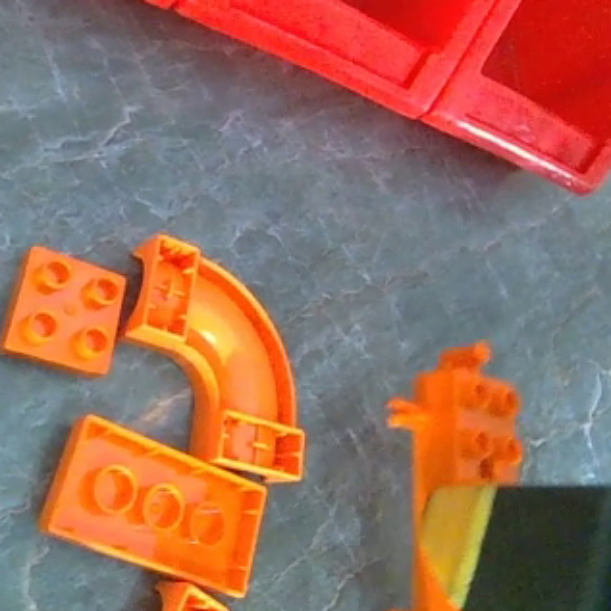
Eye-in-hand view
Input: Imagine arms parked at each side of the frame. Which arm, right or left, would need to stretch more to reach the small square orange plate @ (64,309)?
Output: right
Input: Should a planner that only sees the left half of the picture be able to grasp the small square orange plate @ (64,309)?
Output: yes
